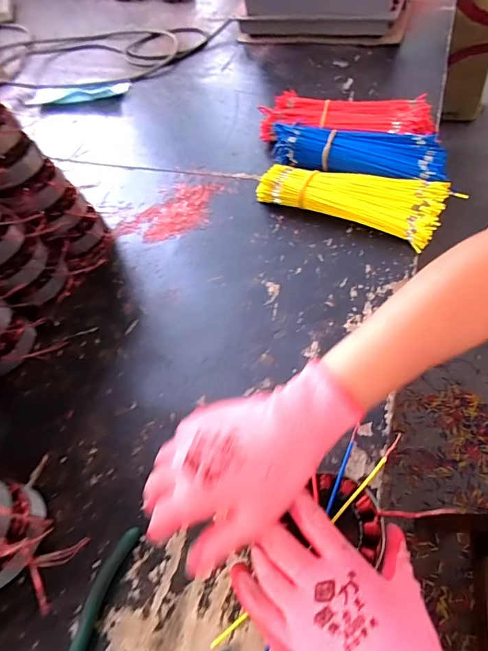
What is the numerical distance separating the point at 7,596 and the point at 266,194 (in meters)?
0.51

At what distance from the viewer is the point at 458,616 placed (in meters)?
0.72

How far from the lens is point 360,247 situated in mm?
519

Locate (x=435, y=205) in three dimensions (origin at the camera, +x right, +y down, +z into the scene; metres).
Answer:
(0.240, -0.150, 0.494)

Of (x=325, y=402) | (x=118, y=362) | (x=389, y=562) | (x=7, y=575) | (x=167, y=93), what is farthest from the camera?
(x=167, y=93)

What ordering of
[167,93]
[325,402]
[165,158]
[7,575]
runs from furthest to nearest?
1. [167,93]
2. [165,158]
3. [7,575]
4. [325,402]

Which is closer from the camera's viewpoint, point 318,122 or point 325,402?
point 325,402

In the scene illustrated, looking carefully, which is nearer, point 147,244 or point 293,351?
point 293,351

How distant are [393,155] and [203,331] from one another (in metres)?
0.35

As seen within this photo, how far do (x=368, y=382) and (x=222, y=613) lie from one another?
225 millimetres

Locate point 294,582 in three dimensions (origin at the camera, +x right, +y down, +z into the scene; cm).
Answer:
(3.5, 17.0, 27.8)

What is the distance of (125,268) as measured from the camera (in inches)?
23.35

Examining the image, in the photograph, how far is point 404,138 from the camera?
55.7 centimetres

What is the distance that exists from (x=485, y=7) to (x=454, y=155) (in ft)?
1.37

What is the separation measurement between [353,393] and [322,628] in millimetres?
141

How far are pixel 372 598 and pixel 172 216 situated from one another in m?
0.53

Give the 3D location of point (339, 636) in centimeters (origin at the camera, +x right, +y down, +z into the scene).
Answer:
(5.8, 18.3, 24.4)

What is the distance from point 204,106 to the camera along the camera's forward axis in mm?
785

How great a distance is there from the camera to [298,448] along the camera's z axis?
0.859 ft

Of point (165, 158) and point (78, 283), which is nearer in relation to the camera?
point (78, 283)

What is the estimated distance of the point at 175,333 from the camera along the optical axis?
50.6 cm

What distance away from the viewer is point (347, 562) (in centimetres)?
27.1

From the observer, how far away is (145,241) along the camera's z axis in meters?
0.61
